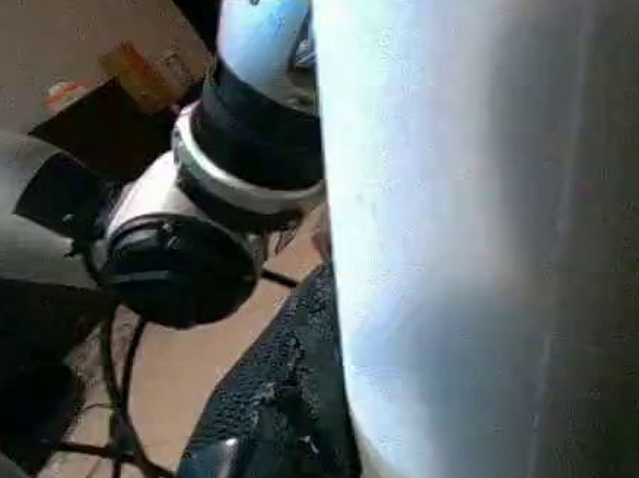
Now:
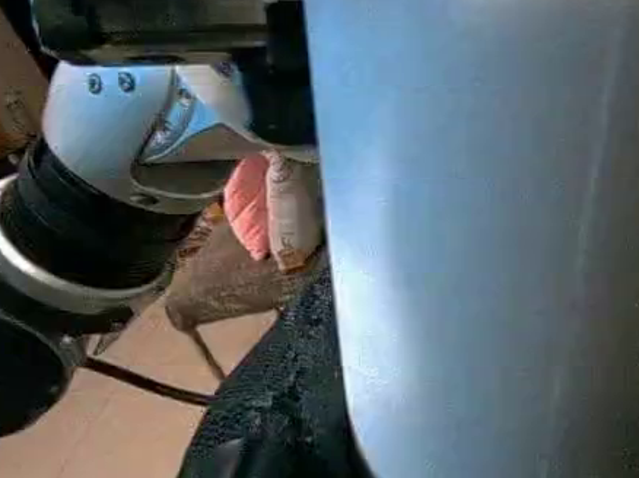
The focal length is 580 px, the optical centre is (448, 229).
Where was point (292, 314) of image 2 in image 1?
on the gripper
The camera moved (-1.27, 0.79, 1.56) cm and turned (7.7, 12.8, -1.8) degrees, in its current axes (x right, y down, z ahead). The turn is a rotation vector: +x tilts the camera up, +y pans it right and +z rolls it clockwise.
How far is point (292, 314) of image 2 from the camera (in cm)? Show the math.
Same point in image 1: it moves with the camera, so can't triangulate
Depth: about 8.0 cm
